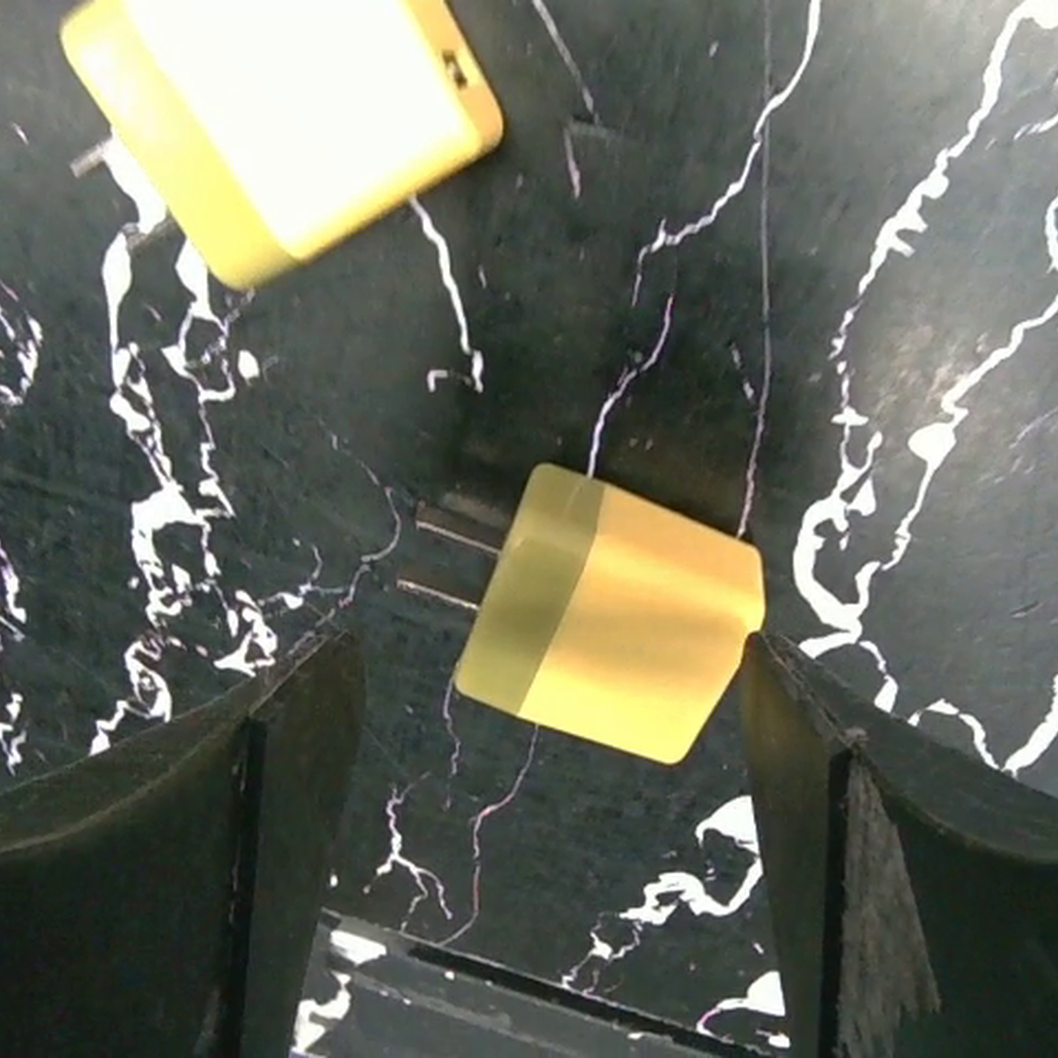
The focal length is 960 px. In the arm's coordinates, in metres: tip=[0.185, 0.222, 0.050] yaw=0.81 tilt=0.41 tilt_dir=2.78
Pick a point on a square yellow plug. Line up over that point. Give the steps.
Square yellow plug: pixel (624, 596)
Going straight down, the gripper lands at: (552, 633)
Error right in the picture ≈ 0.011 m
Error up in the picture ≈ 0.007 m
Picture right, in the arm's axes = (cos(yaw), sin(yaw)) = (cos(0.81), sin(0.81)) = (0.689, 0.724)
Picture up, in the arm's axes = (-sin(yaw), cos(yaw)) = (-0.724, 0.689)
Move = error right * picture right + error up * picture up = 0.011 * (0.689, 0.724) + 0.007 * (-0.724, 0.689) = (0.003, 0.013) m
Goal = tip + move = (0.185, 0.222) + (0.003, 0.013) = (0.188, 0.235) m
Distance to move = sqrt(0.003^2 + 0.013^2) = 0.013 m
Lined up already (within 0.02 m)? 0.013 < 0.02, so yes
